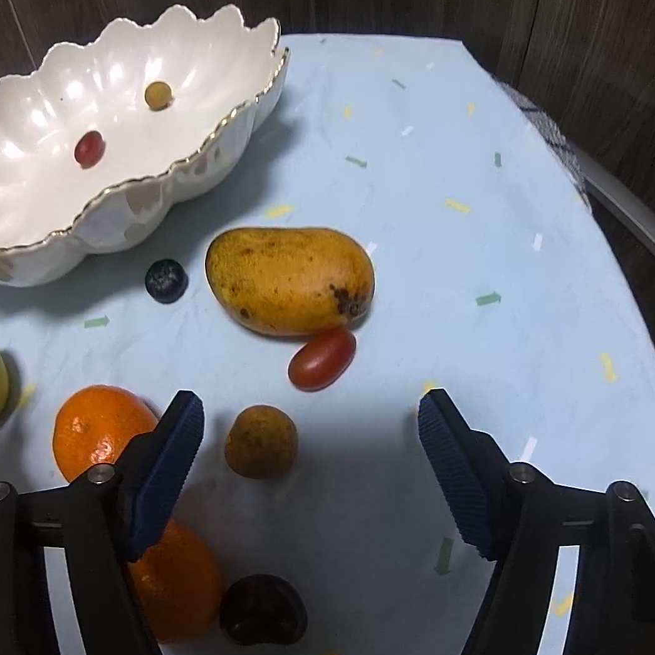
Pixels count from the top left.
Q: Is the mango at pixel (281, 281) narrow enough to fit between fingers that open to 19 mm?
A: no
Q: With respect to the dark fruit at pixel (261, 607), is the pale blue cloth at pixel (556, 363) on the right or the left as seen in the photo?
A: right
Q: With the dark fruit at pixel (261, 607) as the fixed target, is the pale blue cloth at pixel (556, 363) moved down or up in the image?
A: down
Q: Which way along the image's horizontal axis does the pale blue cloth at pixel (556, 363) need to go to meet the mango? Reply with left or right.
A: left
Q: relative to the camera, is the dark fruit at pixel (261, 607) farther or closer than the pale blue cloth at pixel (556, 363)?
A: closer
